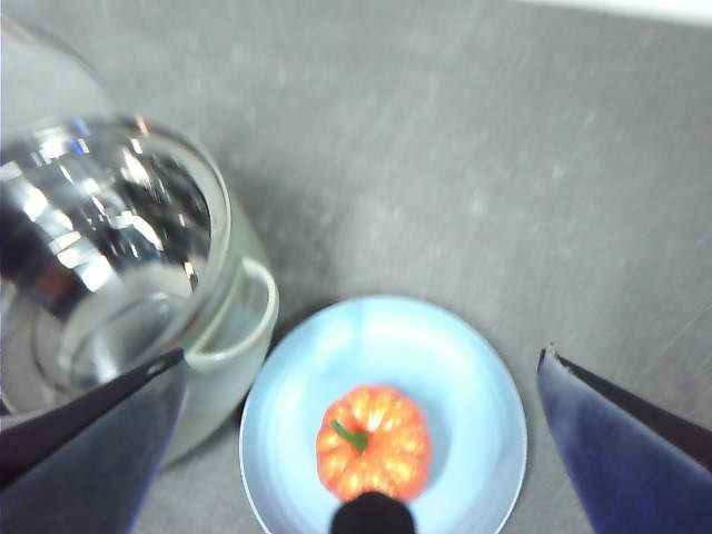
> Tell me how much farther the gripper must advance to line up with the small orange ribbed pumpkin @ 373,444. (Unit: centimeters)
around 13.8 cm
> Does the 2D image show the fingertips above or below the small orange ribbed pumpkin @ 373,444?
above
